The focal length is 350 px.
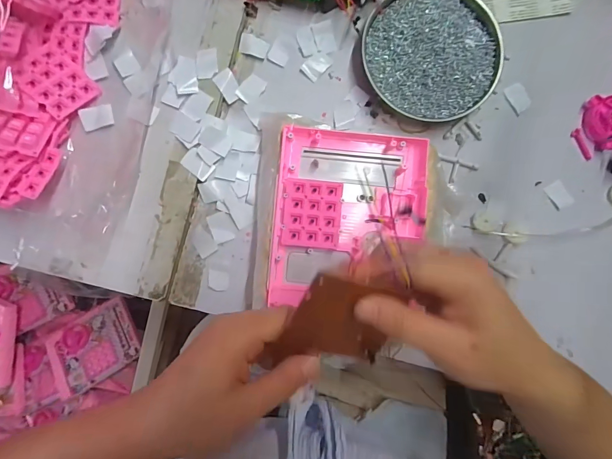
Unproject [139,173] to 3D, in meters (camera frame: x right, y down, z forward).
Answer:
(-0.162, -0.055, 0.331)

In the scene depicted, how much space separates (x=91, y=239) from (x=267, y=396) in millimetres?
223

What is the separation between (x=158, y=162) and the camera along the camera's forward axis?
331mm

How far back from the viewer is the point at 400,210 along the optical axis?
31.8cm

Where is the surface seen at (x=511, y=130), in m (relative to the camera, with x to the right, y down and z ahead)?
(0.214, -0.103, 0.364)

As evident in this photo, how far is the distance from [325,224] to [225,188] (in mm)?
107

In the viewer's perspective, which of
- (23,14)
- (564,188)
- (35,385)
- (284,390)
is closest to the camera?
(284,390)

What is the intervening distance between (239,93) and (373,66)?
0.137 m

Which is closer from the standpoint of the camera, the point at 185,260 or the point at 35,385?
the point at 185,260

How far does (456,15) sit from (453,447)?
464 millimetres

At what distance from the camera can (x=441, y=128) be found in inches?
14.04

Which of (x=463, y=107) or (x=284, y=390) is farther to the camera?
(x=463, y=107)

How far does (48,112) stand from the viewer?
302 mm

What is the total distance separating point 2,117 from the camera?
279mm

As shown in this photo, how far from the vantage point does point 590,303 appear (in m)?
0.365

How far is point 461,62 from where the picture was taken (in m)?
0.341

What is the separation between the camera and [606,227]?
36.4 cm

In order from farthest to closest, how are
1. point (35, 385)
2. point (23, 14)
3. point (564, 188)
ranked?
point (35, 385)
point (564, 188)
point (23, 14)

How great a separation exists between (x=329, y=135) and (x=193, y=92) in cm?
13.8

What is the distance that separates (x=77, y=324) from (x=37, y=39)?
1.762ft

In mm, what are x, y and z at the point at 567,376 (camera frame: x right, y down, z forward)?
(156, 88, 213)

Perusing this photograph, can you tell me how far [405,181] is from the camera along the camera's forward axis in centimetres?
32.0

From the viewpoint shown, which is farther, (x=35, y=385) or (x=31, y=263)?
(x=35, y=385)
